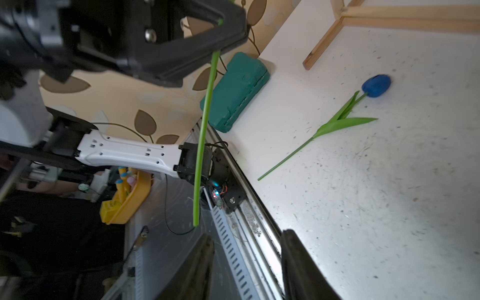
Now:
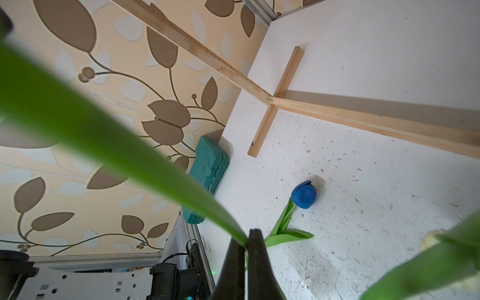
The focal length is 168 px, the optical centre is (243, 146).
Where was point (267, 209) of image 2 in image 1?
[321, 109]
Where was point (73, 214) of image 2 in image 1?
[88, 85]
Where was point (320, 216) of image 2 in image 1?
[387, 104]
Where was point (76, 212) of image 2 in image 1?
[93, 86]
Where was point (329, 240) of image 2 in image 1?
[395, 119]
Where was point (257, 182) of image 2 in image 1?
[310, 89]
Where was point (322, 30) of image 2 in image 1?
out of view
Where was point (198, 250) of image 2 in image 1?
[223, 153]
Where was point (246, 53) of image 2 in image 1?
out of view
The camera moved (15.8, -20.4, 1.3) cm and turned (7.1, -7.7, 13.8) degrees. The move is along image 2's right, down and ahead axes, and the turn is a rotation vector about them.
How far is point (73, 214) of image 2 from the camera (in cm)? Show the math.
In image 1: (88, 85)
Lens distortion: small, but non-square pixels can throw off triangulation
Depth ≈ 55.8 cm
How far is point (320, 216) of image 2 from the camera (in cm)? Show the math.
In image 1: (387, 104)
Lens distortion: small, but non-square pixels can throw off triangulation
Depth ≈ 26.5 cm
